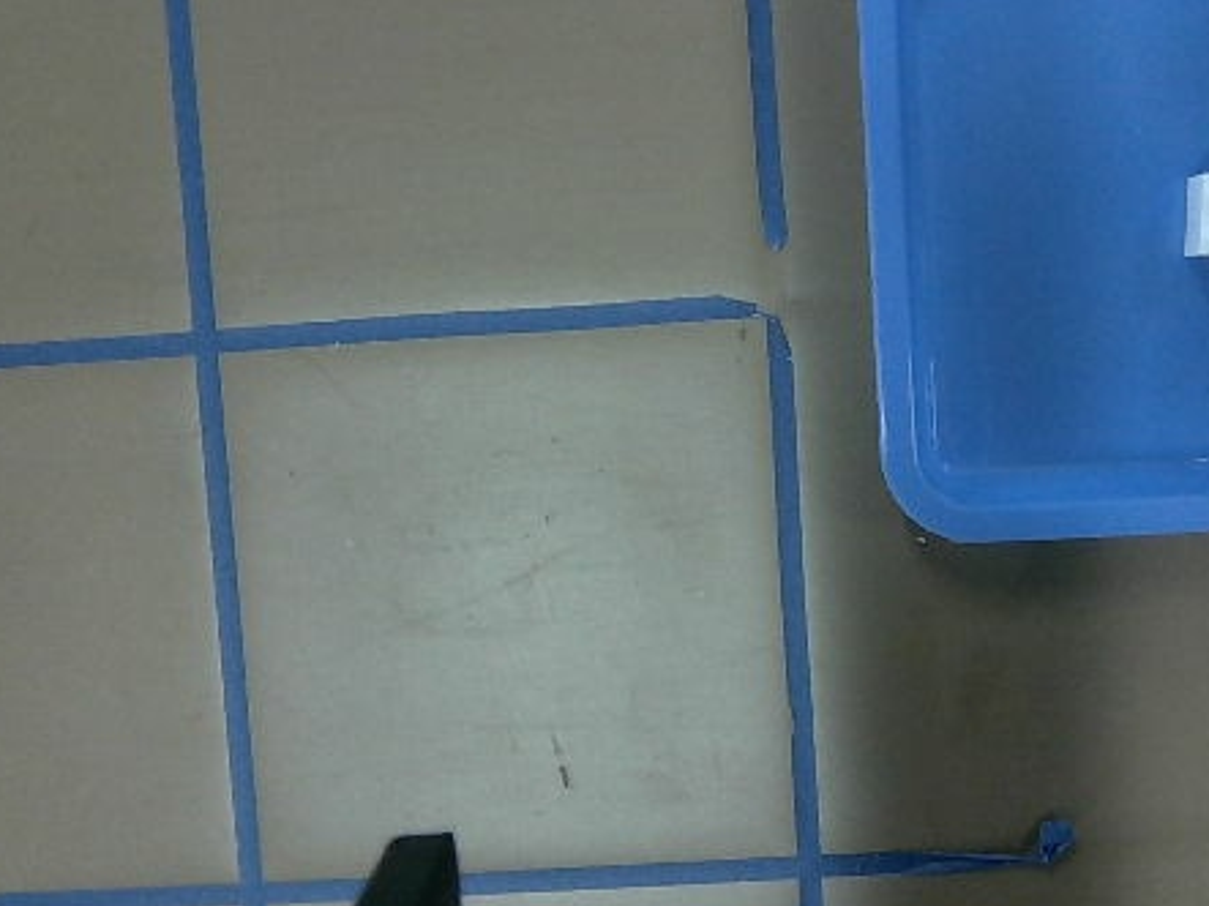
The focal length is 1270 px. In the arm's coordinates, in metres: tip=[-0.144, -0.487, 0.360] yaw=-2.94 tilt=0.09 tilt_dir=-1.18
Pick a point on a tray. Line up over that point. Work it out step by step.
Tray: at (1103, 23)
Spot straight below the gripper: (808, 508)
Gap right in the image: about 0.123 m
Gap up in the image: about 0.195 m
Image right, in the arm's axes = (cos(yaw), sin(yaw)) = (cos(-2.94), sin(-2.94)) = (-0.980, -0.200)
Image up, in the arm's axes = (-sin(yaw), cos(yaw)) = (0.200, -0.980)
Move = gap right * image right + gap up * image up = 0.123 * (-0.980, -0.200) + 0.195 * (0.200, -0.980) = (-0.082, -0.216) m
New position = tip + move = (-0.144, -0.487) + (-0.082, -0.216) = (-0.226, -0.703) m
Distance to move = sqrt((-0.082)^2 + (-0.216)^2) = 0.231 m
Lined up before the move (within 0.02 m)? 0.231 >= 0.02, so no
